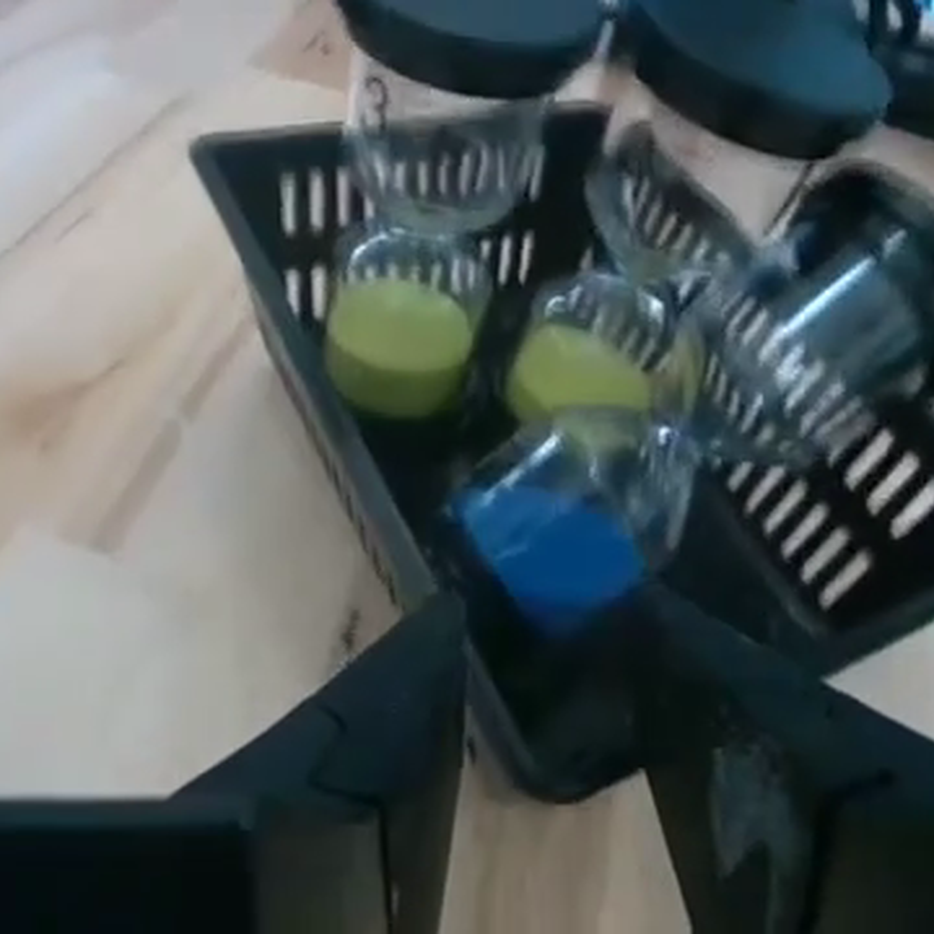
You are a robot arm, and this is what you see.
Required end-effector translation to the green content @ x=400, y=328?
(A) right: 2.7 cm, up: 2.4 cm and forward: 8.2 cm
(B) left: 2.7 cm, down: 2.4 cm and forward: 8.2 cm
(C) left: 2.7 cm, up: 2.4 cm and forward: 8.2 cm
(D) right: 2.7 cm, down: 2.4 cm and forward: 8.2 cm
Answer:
(C) left: 2.7 cm, up: 2.4 cm and forward: 8.2 cm
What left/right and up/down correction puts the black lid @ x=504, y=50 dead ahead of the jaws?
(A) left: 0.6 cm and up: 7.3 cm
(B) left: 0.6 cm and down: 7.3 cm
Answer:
(A) left: 0.6 cm and up: 7.3 cm
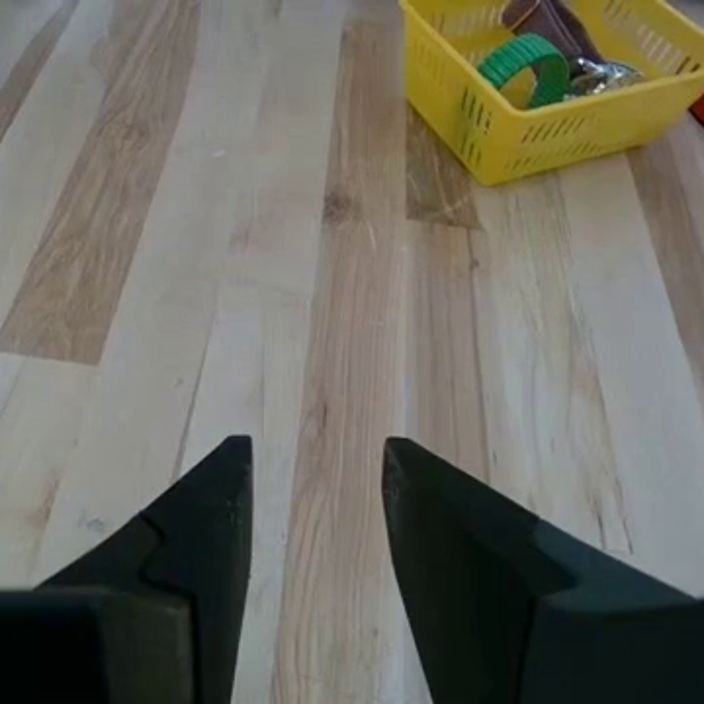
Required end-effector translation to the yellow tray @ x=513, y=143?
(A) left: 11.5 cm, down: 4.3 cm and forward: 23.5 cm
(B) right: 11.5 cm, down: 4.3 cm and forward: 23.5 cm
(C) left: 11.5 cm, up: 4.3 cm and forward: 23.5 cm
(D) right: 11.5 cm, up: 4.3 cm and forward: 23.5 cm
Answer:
(D) right: 11.5 cm, up: 4.3 cm and forward: 23.5 cm
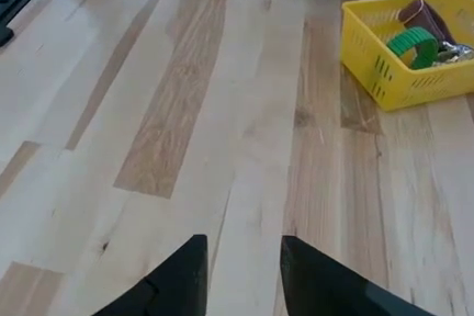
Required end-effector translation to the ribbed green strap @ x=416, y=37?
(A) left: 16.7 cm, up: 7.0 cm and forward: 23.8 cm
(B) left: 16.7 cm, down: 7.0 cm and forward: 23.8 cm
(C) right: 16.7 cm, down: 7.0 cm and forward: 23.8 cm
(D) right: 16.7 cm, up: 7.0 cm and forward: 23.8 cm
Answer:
(D) right: 16.7 cm, up: 7.0 cm and forward: 23.8 cm
